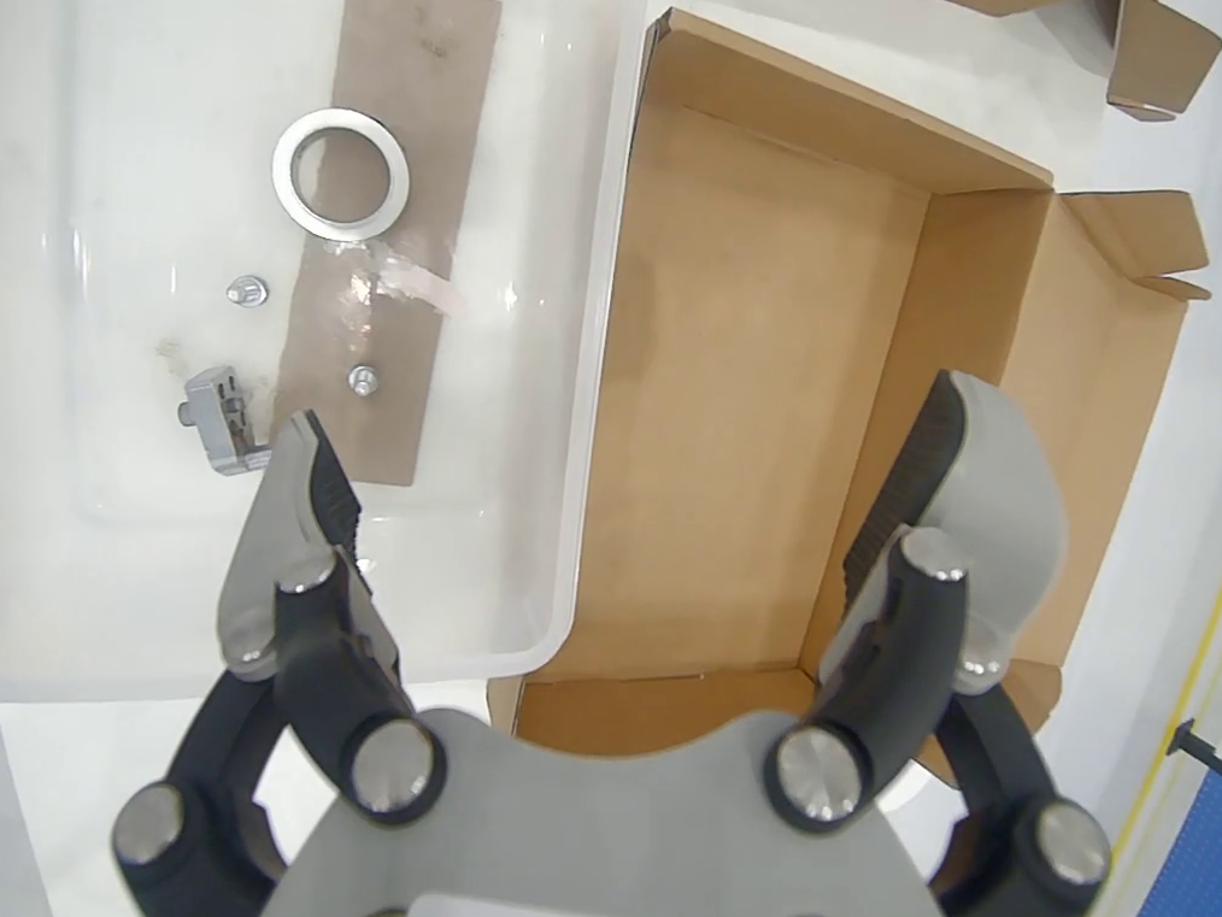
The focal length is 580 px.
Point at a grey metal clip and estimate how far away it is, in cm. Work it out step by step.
Pixel: (219, 413)
Endpoints: (197, 374), (242, 472)
Span in the image = √((242 − 197)² + (472 − 374)²) = 108 px
Physical span ≈ 4.2 cm
Distance = focal length × physical span ÷ span in the image = 580 × 4.2 ÷ 108 = 22.6 cm
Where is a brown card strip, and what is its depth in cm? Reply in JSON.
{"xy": [398, 248], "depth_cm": 24.7}
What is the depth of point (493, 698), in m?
0.262
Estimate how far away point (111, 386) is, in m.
0.221
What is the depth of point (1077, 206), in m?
0.286
